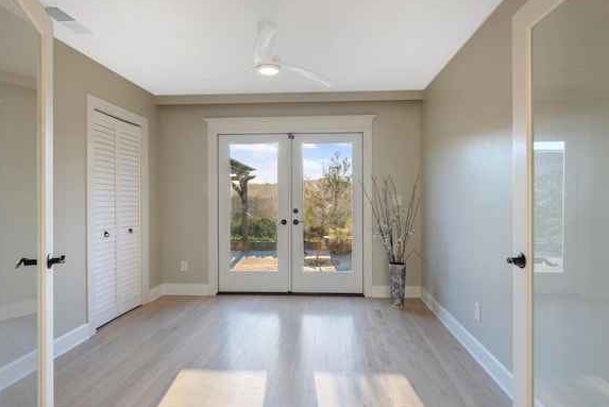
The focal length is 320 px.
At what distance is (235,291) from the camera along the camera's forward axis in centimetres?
408

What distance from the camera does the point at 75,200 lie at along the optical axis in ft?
9.07

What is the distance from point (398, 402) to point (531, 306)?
40.4 inches

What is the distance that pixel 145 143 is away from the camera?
12.3 ft

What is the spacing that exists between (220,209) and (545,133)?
3.47 meters

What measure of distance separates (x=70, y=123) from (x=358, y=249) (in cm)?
314

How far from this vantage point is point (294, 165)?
13.1ft

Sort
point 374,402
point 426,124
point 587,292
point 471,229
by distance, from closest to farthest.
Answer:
point 587,292 → point 374,402 → point 471,229 → point 426,124

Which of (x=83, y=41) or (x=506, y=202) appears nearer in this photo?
(x=506, y=202)

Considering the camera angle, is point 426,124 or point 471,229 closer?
point 471,229

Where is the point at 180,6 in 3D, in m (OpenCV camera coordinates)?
(-0.81, -1.29, 2.08)

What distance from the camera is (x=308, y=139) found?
3963 mm

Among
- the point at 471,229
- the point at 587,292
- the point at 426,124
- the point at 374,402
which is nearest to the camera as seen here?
the point at 587,292

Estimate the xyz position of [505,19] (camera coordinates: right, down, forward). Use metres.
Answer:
(1.27, -1.16, 1.97)

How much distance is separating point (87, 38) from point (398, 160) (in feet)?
10.6

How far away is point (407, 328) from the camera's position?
2954mm

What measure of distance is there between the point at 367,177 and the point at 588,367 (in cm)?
292

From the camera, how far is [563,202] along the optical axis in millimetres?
1211

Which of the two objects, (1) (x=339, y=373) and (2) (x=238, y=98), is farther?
(2) (x=238, y=98)

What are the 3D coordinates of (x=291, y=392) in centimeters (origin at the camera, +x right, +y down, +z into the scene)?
(-8, 118, 203)

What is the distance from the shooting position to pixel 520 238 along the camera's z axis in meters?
1.42

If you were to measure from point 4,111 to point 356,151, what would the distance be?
3.25 m

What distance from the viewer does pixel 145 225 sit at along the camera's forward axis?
3766mm
